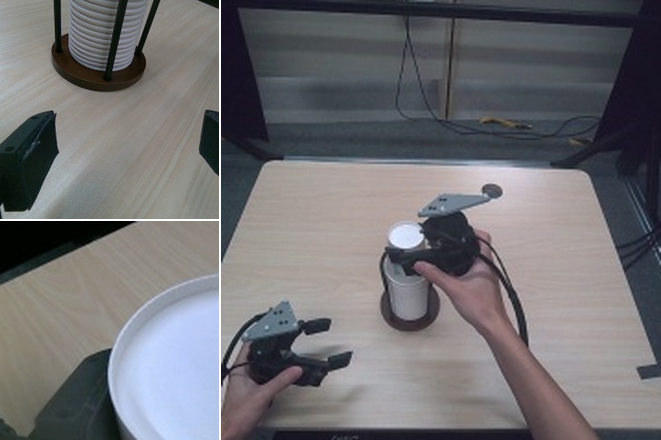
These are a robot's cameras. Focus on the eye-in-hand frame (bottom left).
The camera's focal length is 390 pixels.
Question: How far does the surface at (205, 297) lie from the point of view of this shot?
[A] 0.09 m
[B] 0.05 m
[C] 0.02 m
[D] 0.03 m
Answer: A

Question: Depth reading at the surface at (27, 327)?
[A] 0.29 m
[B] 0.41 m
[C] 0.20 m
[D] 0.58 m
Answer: B

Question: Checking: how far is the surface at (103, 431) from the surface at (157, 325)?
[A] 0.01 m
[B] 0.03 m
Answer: B

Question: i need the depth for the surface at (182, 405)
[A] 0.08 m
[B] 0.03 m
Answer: A

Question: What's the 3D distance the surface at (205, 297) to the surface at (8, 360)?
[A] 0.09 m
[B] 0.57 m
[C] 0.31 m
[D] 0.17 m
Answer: C

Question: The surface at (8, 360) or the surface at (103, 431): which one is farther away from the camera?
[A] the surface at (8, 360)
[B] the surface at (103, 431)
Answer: A

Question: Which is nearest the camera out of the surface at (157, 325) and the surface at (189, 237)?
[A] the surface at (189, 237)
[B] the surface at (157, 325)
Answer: B

